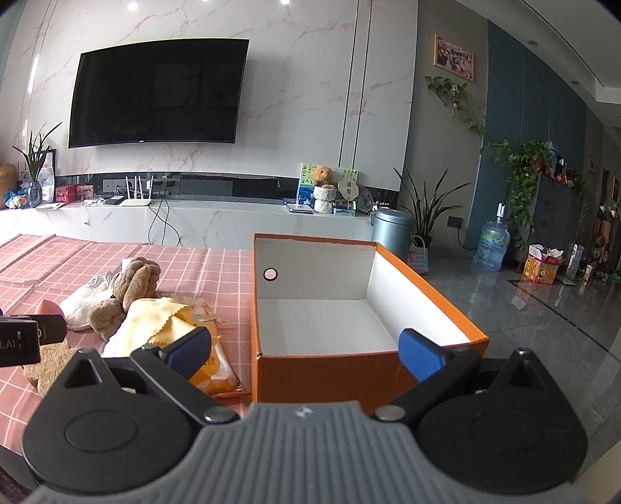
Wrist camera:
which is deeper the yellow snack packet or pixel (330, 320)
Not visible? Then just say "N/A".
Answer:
pixel (330, 320)
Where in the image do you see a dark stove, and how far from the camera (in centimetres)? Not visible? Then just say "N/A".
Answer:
N/A
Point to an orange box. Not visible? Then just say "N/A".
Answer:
(330, 372)
